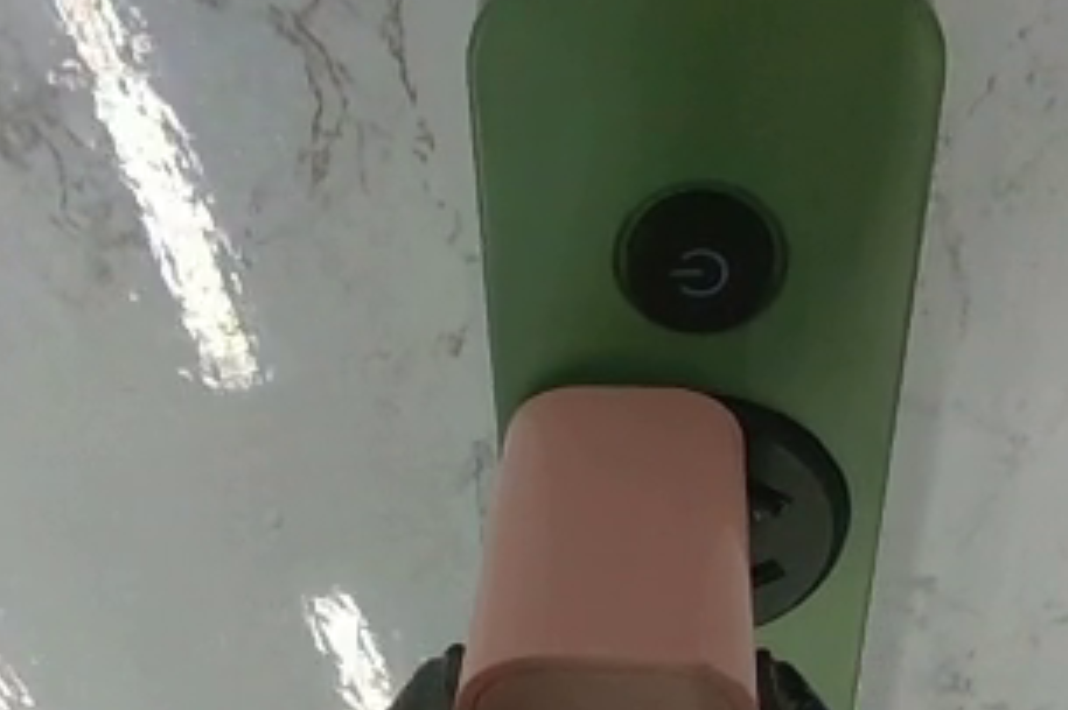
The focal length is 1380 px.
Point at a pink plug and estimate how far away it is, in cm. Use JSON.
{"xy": [614, 673], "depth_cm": 12.0}
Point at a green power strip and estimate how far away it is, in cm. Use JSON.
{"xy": [709, 43], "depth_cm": 12.6}
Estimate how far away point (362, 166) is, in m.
0.164
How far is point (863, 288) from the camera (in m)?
0.143
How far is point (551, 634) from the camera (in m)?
0.121
